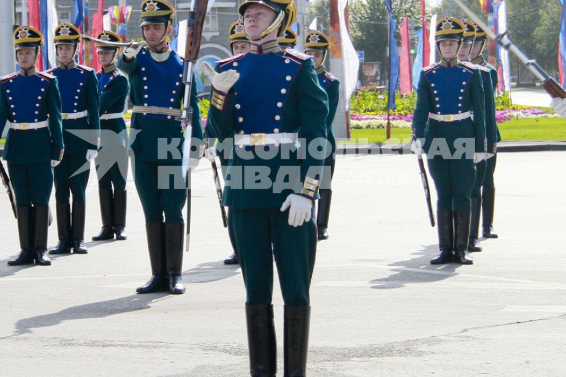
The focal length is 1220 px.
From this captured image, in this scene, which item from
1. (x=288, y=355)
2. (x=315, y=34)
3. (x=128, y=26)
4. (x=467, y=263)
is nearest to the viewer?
(x=288, y=355)

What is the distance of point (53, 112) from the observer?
1077cm

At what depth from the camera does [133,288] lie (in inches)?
365

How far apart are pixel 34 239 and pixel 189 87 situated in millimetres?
3131

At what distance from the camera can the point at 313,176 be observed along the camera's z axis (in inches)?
230

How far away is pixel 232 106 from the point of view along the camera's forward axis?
6.06 metres

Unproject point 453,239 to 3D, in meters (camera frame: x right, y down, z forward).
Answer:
(1.43, 0.43, 10.25)

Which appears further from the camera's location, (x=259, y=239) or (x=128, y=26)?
(x=128, y=26)

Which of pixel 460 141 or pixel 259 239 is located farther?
pixel 460 141

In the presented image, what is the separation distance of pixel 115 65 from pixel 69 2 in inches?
2234

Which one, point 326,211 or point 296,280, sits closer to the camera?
point 296,280

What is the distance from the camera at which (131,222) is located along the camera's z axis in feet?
45.7

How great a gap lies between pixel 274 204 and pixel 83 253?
19.1ft

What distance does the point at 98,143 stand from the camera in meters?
11.6

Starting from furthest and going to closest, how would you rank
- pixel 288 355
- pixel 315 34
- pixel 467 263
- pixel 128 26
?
1. pixel 128 26
2. pixel 315 34
3. pixel 467 263
4. pixel 288 355

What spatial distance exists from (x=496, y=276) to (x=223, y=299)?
2.23 metres

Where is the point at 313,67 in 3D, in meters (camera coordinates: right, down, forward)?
(0.15, -0.60, 6.02)

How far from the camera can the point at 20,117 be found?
10799 millimetres

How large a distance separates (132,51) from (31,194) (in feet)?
8.01

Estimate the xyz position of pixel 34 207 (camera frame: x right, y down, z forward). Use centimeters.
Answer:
(-220, 16, 1080)

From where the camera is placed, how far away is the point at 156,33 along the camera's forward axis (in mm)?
9366

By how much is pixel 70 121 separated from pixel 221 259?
217 centimetres

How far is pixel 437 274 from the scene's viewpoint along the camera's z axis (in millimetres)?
9671
